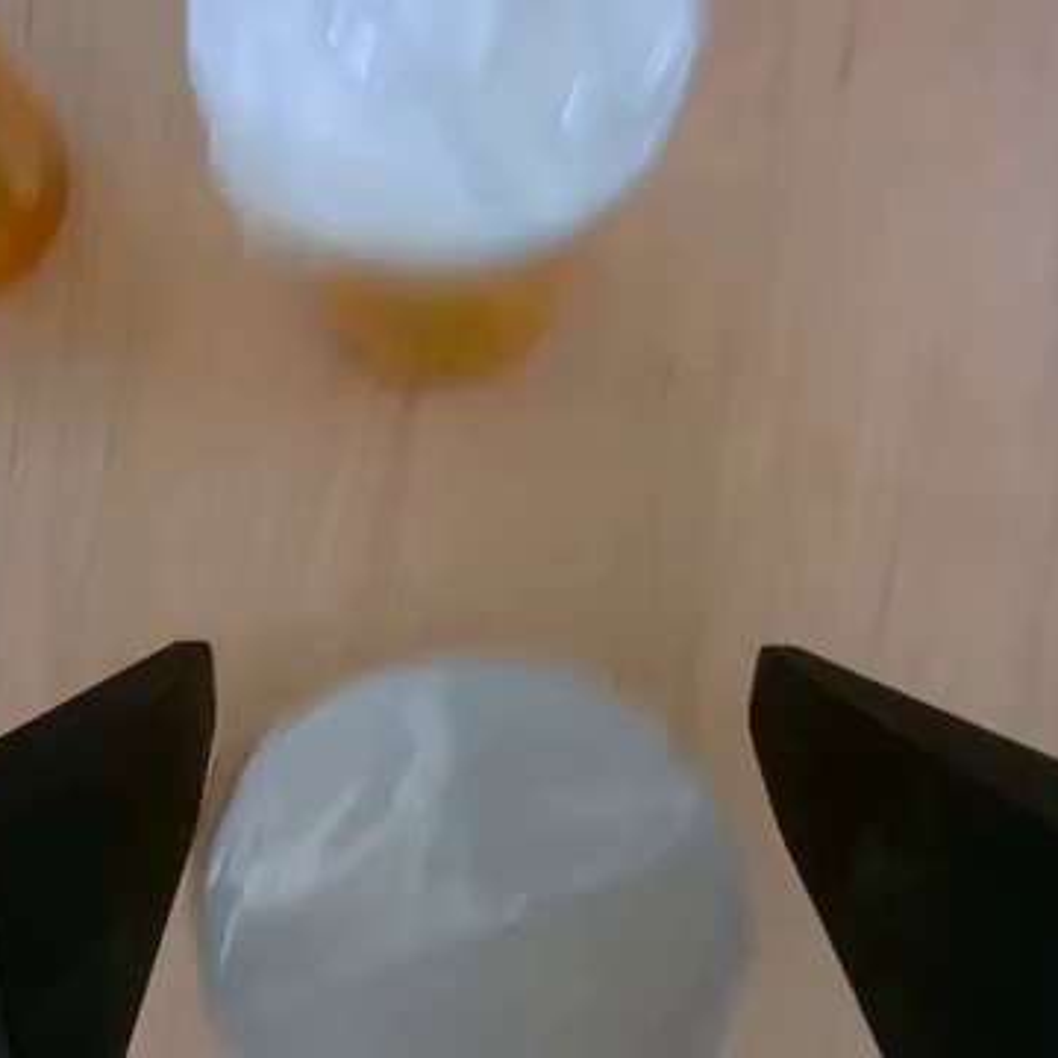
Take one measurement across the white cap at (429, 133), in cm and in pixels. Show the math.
Physical size ~ 3.9 cm
Endpoints: (213, 133), (665, 133)
Size in the image = 665 - 213 = 452 px
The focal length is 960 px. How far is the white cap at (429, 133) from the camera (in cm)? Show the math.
Depth = focal length * physical size / size in the image = 960 * 3.9 / 452 = 8.3 cm
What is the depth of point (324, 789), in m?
0.077
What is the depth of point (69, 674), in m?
0.148
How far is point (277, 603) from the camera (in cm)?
14.7
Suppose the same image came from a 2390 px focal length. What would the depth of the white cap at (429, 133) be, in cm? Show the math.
Depth = focal length * physical size / size in the image = 2390 * 3.9 / 452 = 20.6 cm
